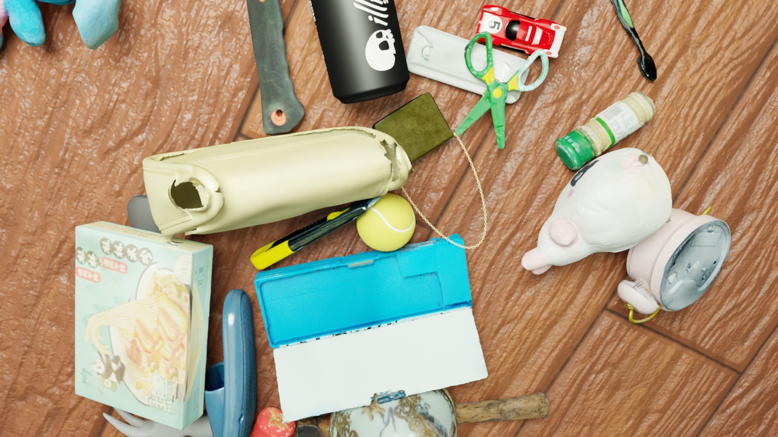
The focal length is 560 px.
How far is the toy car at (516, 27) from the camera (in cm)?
59.3
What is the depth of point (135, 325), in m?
0.565
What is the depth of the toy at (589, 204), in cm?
61.8
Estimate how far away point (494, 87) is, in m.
0.589
